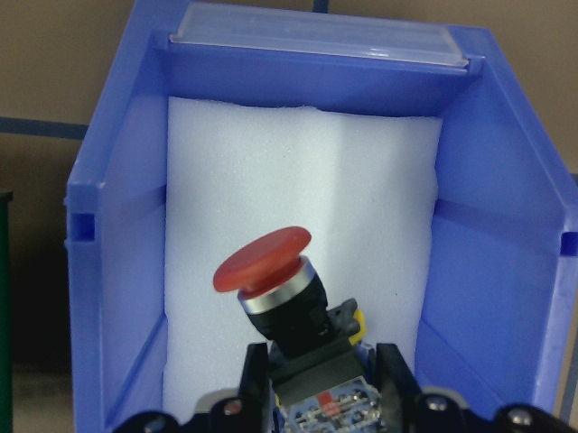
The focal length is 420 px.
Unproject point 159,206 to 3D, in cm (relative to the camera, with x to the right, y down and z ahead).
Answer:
(-7.6, -0.6, 24.3)

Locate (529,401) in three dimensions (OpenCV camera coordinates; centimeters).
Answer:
(10.7, 8.3, 18.7)

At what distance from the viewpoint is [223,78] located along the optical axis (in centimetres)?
23.3

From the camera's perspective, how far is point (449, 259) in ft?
0.850

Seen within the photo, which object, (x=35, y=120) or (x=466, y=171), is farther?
(x=35, y=120)

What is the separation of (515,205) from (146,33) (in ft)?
0.648

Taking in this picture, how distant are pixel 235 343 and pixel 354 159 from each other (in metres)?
0.144

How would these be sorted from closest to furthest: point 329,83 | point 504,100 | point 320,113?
point 504,100, point 329,83, point 320,113

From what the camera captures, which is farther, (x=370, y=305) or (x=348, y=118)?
(x=370, y=305)

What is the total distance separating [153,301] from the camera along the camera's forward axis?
24.0 cm

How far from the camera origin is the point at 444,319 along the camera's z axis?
261mm

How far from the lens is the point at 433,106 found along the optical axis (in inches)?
10.27

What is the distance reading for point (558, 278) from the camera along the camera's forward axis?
6.93 inches

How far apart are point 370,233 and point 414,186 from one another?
4.2cm

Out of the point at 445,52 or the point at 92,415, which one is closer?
the point at 92,415

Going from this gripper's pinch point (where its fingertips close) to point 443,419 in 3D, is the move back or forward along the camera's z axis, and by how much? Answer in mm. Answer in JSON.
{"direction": "back", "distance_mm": 55}

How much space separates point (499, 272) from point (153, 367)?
0.645ft

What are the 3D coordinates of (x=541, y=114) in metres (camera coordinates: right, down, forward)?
(0.181, -0.074, 0.303)

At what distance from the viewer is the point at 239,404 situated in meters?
0.112

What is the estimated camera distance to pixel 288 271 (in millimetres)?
153

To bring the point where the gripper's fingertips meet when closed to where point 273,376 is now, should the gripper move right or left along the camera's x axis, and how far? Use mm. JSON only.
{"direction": "left", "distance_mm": 18}

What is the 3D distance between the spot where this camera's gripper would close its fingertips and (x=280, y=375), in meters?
0.019

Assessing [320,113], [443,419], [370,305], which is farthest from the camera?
[370,305]

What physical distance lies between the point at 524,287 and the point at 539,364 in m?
0.034

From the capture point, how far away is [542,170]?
0.610 ft

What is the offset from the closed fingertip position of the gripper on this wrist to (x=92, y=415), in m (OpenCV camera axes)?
(-0.088, 0.019, 0.001)

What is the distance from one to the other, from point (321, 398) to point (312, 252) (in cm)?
13.3
